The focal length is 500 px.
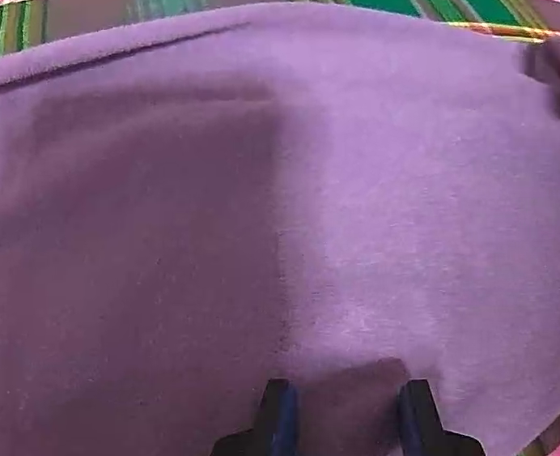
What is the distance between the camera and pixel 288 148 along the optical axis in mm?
162

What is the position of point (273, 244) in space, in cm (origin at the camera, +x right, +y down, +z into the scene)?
(-0.2, 0.5, 14.7)

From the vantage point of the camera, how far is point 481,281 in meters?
0.157

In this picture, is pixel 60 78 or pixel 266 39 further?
pixel 266 39

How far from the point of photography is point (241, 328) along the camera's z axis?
134mm

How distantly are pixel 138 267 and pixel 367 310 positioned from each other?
0.220ft

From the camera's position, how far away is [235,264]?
0.465 ft

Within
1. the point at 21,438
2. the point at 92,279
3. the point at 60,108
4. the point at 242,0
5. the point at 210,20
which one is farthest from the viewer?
the point at 242,0

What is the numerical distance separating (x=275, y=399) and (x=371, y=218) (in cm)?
7.0

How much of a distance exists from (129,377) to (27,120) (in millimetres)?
89

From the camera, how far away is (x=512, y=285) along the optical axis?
159 millimetres

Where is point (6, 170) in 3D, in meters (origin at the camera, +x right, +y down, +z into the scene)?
(-0.085, -0.019, 0.137)

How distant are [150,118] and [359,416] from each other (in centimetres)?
11.1

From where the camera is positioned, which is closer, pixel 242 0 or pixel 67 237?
pixel 67 237

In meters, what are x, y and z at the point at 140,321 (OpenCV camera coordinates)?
(-0.038, 0.024, 0.128)

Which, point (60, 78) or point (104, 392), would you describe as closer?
point (104, 392)

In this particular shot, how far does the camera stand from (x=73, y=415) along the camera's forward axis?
0.370 ft

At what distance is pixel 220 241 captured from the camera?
0.471 feet

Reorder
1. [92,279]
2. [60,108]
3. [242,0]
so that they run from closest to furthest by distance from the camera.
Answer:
[92,279] → [60,108] → [242,0]

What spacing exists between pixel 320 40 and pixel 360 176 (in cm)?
6.3

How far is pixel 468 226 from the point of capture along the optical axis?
16.5 cm

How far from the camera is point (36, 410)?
4.35 inches

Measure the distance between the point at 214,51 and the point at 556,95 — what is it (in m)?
0.155
